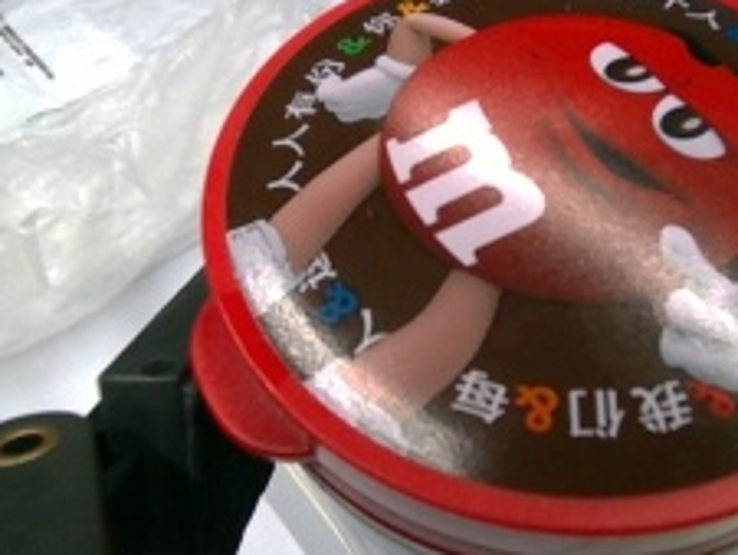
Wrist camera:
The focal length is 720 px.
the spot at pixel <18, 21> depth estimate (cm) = 42.3
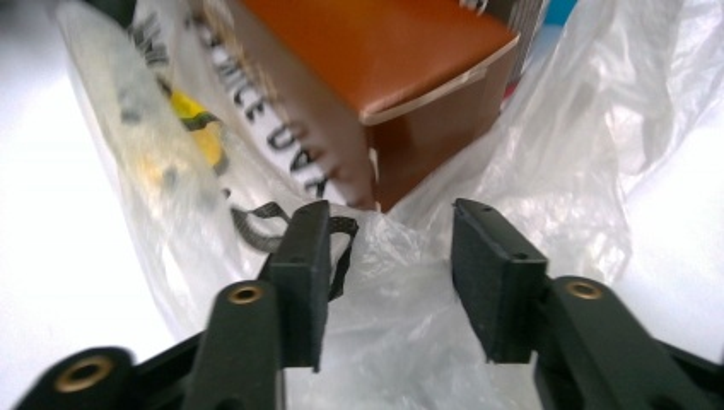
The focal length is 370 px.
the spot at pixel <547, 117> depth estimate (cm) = 14.6
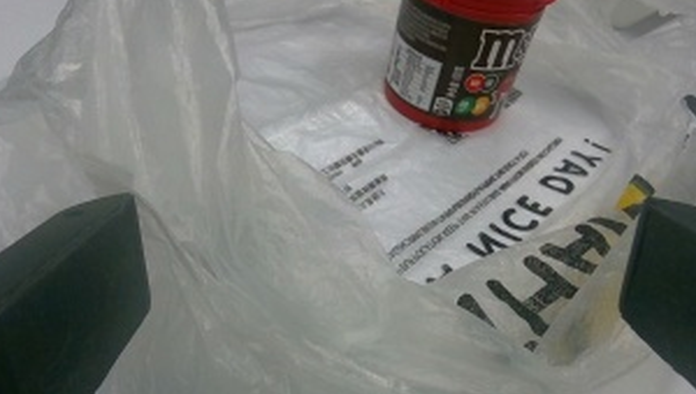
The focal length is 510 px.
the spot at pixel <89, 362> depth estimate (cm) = 7.2
